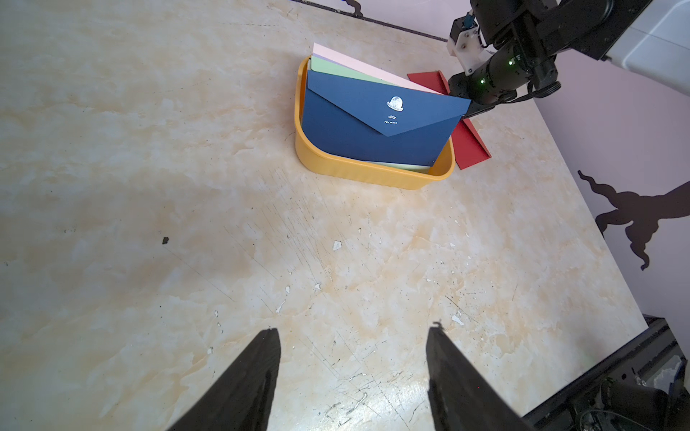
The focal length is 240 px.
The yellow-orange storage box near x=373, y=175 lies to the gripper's right.
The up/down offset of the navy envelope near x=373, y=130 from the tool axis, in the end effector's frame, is 28mm up.
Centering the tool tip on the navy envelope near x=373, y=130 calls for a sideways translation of 35mm to the right.
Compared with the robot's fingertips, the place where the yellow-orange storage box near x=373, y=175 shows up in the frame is higher.
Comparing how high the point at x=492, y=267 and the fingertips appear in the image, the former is higher.
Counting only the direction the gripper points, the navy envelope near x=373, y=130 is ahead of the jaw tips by 262mm.
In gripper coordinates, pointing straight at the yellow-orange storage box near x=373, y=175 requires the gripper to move down.
